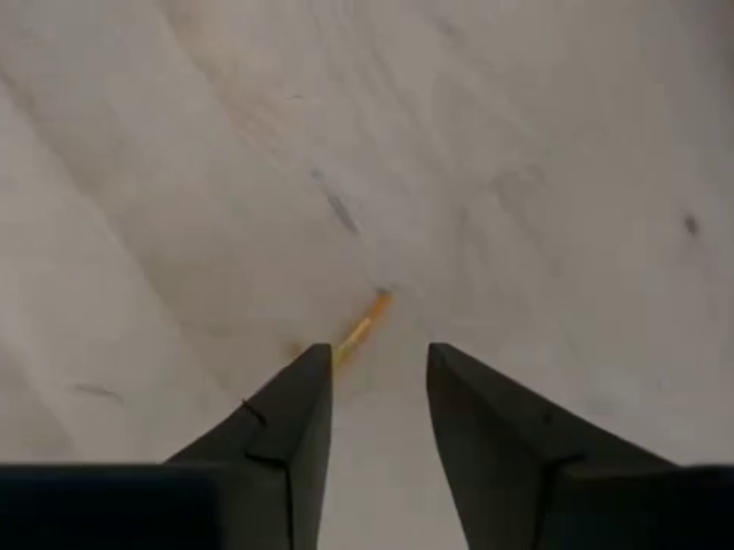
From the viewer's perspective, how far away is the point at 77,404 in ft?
0.499

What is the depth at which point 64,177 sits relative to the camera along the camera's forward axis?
0.147 metres

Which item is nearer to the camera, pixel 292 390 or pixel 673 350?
pixel 292 390

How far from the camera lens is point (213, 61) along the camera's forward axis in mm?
149

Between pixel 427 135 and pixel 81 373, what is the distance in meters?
0.134

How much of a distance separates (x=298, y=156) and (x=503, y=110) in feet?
0.218

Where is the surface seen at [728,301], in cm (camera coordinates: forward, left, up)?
(17.2, -11.9, -0.9)

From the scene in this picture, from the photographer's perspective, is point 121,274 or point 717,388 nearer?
point 121,274

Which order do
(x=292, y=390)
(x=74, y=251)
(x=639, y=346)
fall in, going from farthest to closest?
(x=639, y=346) → (x=74, y=251) → (x=292, y=390)

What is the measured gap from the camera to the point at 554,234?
16.4 centimetres

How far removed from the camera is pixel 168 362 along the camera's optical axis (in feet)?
0.506

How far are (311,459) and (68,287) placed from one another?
0.118 metres

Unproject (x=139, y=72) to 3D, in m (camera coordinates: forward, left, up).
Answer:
(0.147, 0.070, 0.063)

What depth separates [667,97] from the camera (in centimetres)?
16.5

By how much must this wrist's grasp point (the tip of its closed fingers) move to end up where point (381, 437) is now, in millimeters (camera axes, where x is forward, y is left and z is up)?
(53, -3, -35)

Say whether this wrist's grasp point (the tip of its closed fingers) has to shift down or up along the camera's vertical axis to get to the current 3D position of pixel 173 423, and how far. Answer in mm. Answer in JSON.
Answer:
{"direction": "down", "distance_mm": 30}

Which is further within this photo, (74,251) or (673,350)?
(673,350)

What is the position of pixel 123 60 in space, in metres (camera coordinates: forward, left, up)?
(0.146, 0.076, 0.066)

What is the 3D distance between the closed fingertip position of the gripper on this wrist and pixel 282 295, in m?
0.057

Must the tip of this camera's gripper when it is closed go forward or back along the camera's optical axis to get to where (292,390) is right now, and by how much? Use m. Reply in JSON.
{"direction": "back", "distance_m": 0.030}

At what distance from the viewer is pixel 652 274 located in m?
0.168

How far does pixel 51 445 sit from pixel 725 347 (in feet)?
0.737

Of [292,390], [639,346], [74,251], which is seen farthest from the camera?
[639,346]

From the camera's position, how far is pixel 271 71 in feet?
0.497

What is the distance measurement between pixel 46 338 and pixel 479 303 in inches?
5.50

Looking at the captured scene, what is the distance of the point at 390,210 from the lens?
6.23 inches
